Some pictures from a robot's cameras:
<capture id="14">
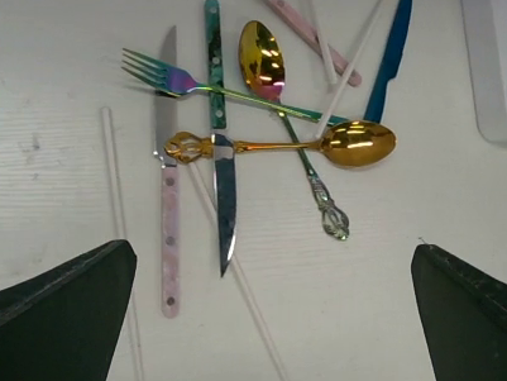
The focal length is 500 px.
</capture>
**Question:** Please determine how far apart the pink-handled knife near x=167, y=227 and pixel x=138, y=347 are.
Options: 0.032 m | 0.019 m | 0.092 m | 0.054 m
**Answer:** 0.092 m

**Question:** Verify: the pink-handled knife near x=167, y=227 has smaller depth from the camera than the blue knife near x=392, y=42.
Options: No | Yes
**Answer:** Yes

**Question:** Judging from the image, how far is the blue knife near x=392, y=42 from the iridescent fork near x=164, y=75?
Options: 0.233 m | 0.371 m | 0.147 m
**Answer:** 0.233 m

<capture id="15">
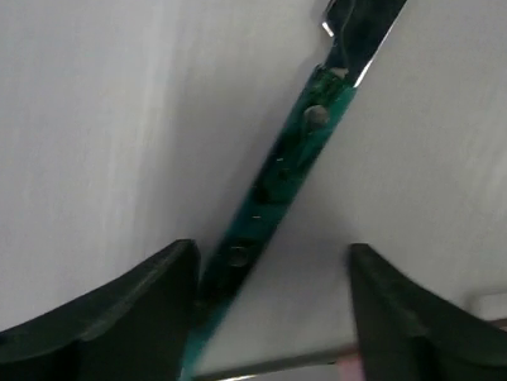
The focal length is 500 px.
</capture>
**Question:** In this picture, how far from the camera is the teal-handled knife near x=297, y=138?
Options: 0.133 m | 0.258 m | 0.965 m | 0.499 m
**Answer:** 0.133 m

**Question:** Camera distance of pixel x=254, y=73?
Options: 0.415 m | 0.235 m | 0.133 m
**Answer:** 0.133 m

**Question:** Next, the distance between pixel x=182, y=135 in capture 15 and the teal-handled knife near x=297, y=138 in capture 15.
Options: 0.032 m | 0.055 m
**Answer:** 0.032 m

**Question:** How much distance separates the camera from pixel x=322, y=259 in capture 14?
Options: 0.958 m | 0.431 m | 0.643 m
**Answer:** 0.431 m

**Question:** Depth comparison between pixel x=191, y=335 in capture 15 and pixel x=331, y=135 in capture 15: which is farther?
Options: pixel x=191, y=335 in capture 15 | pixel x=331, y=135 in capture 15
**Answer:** pixel x=191, y=335 in capture 15

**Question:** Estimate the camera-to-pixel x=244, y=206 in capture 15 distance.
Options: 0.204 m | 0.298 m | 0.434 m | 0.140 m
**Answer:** 0.140 m

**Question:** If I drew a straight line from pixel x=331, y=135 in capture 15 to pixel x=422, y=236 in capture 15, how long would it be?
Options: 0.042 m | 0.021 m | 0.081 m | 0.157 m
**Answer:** 0.042 m

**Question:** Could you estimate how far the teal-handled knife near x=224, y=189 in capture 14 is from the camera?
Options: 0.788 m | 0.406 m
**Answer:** 0.406 m

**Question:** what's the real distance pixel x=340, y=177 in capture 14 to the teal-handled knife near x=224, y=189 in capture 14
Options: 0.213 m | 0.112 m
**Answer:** 0.112 m

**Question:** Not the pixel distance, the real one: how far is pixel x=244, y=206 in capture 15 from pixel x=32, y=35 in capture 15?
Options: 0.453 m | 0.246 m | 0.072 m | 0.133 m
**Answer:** 0.072 m

